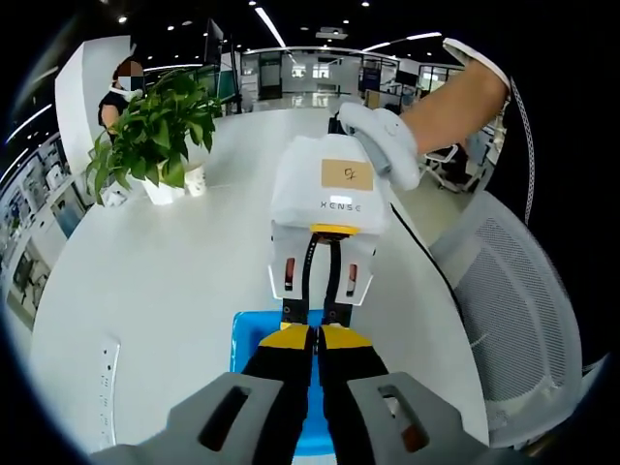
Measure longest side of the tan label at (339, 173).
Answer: 1.0 in
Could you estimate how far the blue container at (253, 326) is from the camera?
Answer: 9.2 in
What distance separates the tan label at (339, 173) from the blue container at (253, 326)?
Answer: 8.7 in
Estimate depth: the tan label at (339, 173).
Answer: 3.8 in
